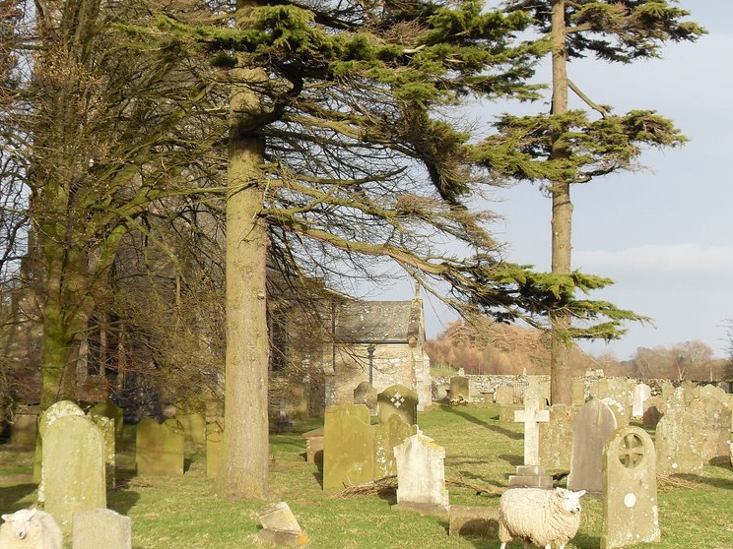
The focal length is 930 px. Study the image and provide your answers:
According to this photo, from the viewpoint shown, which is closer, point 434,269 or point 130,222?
point 434,269

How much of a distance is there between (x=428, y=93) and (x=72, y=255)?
7611 mm

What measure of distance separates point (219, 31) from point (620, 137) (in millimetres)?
12719

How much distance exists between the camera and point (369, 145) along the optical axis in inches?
588

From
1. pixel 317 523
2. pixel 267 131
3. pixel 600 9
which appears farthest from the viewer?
pixel 600 9

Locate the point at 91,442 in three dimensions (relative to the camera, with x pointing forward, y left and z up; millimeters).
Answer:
(10814, 3253, -1986)

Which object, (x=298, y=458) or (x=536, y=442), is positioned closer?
(x=536, y=442)

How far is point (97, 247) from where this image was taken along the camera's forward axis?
17.1 meters

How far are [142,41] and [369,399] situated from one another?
677 inches

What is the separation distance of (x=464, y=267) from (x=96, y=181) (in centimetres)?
660

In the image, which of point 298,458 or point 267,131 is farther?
point 298,458

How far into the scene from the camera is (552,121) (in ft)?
73.2

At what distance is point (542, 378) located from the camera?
36.1 metres

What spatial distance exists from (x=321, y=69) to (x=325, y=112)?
6.72 ft

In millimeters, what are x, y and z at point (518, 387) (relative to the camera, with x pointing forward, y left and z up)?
(40269, -6505, -4836)

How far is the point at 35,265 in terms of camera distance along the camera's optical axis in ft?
57.1

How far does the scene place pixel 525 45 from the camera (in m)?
13.0

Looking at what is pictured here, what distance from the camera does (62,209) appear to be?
15430 millimetres

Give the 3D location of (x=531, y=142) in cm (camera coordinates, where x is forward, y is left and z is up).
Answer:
(2246, -393, 317)

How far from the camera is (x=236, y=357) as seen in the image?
45.5 ft

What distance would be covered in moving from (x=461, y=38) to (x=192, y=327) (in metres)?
7.68

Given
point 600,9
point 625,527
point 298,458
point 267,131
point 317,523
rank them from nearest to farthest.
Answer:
point 625,527 < point 317,523 < point 267,131 < point 298,458 < point 600,9

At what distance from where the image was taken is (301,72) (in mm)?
12742
